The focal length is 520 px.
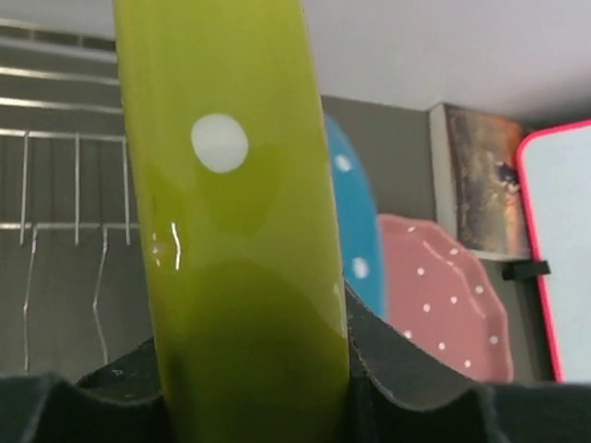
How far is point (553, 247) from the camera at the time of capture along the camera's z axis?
0.474 m

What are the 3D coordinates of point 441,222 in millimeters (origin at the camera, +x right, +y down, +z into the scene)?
(131, 0, 467)

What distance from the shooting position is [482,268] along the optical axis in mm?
452

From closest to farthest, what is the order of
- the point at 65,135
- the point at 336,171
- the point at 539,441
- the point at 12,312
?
the point at 539,441 → the point at 336,171 → the point at 12,312 → the point at 65,135

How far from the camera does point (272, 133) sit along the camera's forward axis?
0.072 m

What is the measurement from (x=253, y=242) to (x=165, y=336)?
1.8cm

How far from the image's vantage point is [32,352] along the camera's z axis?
0.314 m

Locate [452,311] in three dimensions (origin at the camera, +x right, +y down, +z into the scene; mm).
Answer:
(132, 75, 441)

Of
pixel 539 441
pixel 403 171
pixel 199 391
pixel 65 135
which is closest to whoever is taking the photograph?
pixel 539 441

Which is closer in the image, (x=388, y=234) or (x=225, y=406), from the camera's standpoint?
(x=225, y=406)

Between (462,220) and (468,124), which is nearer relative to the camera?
(462,220)

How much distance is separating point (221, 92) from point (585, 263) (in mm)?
475

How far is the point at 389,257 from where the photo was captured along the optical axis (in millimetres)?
428

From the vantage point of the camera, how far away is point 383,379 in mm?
73

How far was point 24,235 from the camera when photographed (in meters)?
0.327

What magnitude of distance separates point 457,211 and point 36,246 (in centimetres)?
33.5

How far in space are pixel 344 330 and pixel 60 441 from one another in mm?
50

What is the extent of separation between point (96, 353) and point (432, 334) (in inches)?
10.11

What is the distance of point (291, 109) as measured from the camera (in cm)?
7.4

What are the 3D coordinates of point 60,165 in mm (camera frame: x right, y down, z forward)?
(-158, -38, 348)

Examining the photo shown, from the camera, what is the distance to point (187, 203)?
6.9cm

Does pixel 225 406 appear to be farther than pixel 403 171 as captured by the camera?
No

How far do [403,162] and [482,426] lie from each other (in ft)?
1.484
